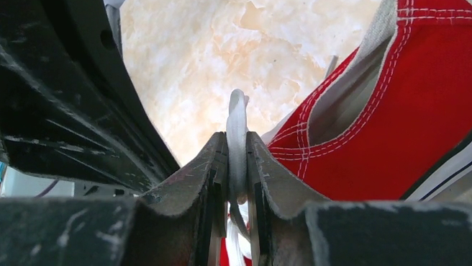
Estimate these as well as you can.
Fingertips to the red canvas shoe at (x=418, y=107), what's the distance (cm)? 8.1cm
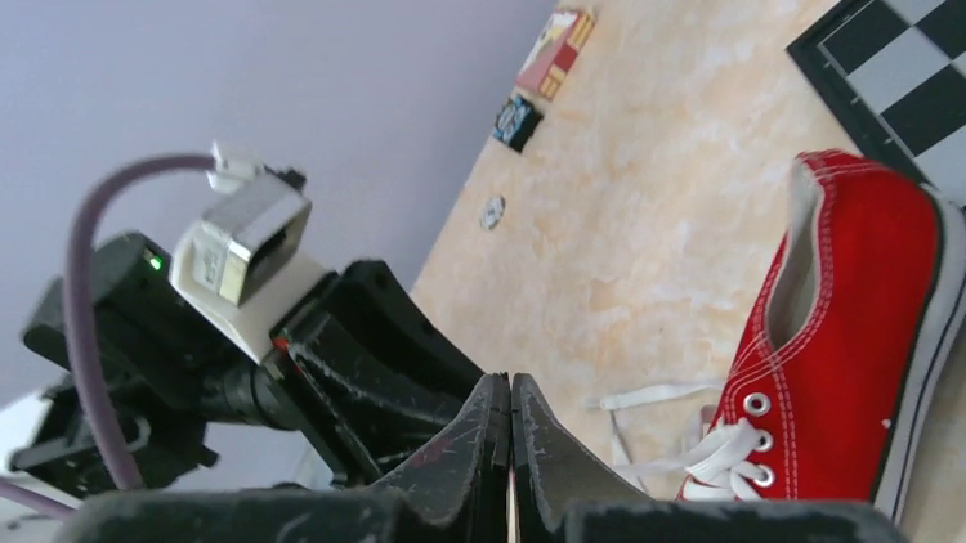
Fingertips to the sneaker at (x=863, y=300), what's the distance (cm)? 15.3cm
